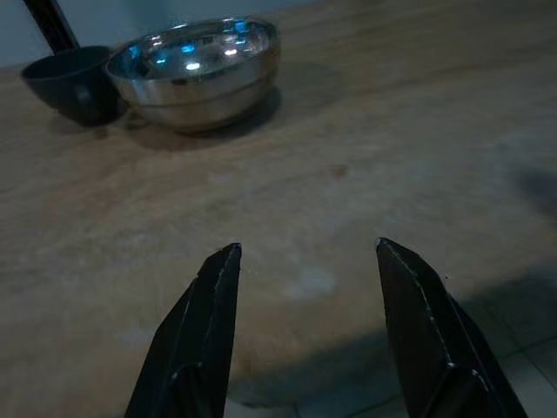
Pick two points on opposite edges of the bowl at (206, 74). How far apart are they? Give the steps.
Physical size ≈ 13.9 cm
Edges: (119, 91), (277, 62)
Size in the image = √((277 - 119)² + (91 - 62)²) = 161 px
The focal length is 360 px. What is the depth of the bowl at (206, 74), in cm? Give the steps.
Distance = focal length · physical size / size in the image = 360 · 13.9 / 161 = 31.1 cm
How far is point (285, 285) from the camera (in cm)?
20.1
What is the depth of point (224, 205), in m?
0.257
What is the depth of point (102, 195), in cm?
28.7
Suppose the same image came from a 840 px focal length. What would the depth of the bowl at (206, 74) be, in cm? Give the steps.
Distance = focal length · physical size / size in the image = 840 · 13.9 / 161 = 72.5 cm
